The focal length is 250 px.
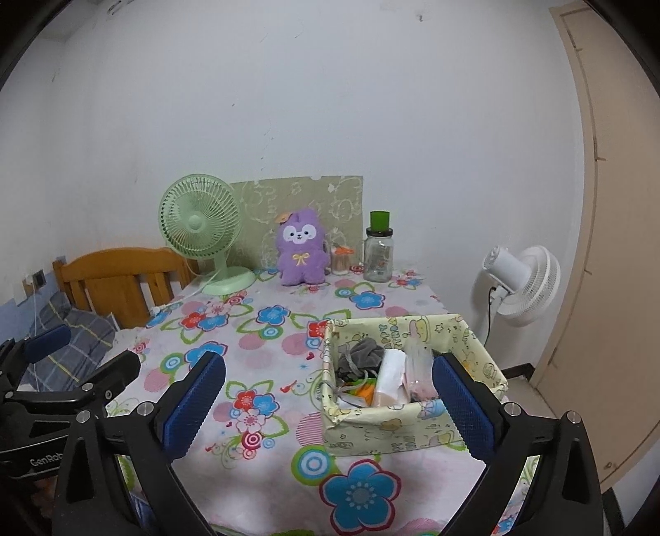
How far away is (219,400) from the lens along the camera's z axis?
1.062ft

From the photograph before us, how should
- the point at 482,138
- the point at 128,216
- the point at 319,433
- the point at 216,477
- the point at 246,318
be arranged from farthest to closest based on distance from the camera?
the point at 128,216 > the point at 482,138 > the point at 246,318 > the point at 319,433 > the point at 216,477

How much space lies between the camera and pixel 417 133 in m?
0.653

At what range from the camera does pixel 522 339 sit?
99.8cm

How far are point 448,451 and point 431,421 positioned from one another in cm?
8.5

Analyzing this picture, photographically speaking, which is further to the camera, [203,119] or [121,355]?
[203,119]

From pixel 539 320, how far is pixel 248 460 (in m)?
1.370

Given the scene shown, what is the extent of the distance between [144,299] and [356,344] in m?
0.938

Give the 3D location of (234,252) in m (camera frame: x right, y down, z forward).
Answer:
(-0.309, -0.099, 0.794)

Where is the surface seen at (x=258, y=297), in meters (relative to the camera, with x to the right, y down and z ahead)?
(-0.178, 0.037, 0.630)

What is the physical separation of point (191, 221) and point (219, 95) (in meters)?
0.449

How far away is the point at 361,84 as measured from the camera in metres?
0.590

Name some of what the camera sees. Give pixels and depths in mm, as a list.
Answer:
- green desk fan (202, 230): 534 mm
- purple plush toy (300, 254): 668 mm
- green lid (379, 220): 629 mm
- grey cloth pouch (357, 355): 294 mm
- pale yellow fabric box (406, 371): 284 mm
- flowered table (268, 330): 494 mm

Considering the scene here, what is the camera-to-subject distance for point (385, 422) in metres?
0.199

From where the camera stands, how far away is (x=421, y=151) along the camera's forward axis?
677mm

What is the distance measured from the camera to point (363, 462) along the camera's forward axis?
23.6cm

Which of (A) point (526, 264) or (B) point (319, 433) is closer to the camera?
(B) point (319, 433)

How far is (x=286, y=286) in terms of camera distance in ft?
2.234
